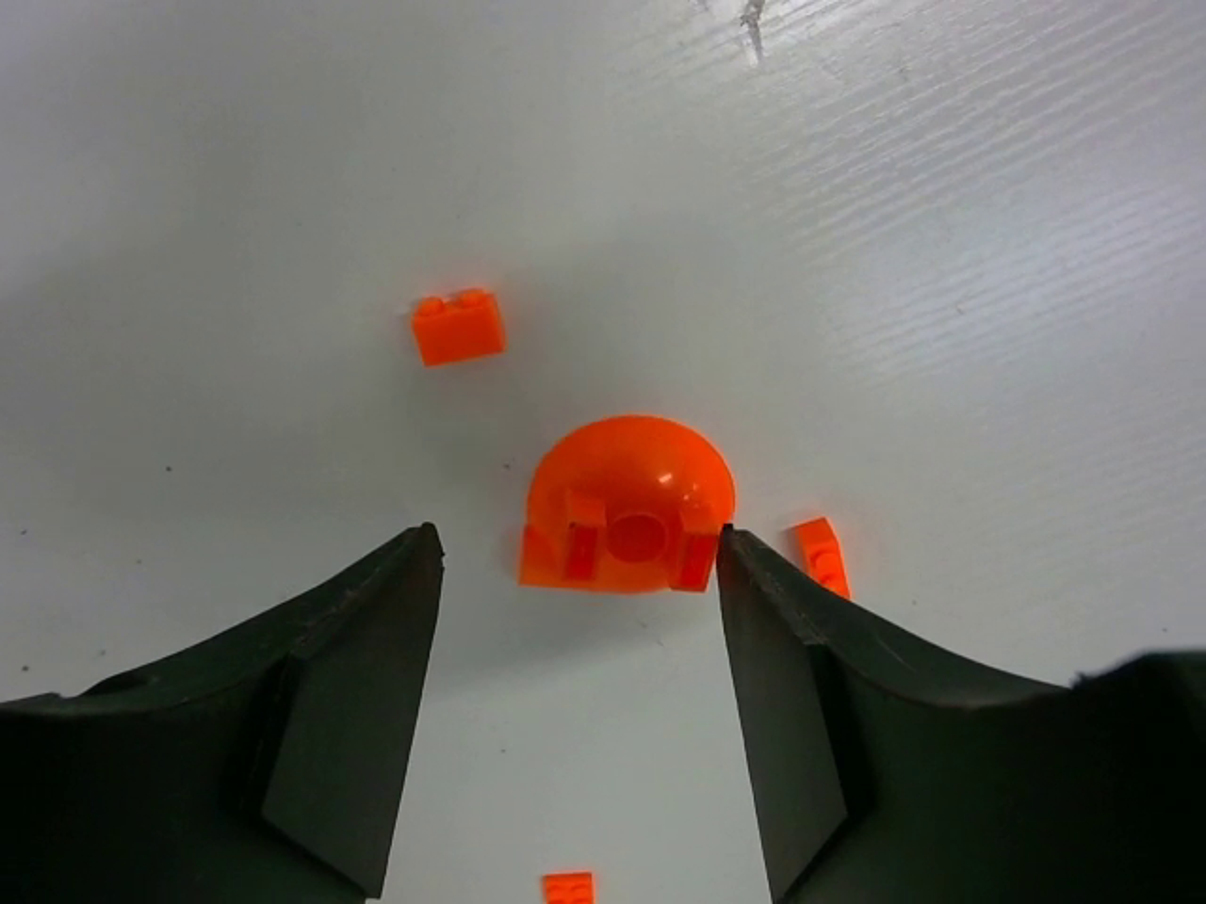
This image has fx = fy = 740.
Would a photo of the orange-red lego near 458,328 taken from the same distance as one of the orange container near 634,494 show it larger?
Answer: No.
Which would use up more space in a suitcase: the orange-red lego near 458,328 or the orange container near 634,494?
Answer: The orange container.
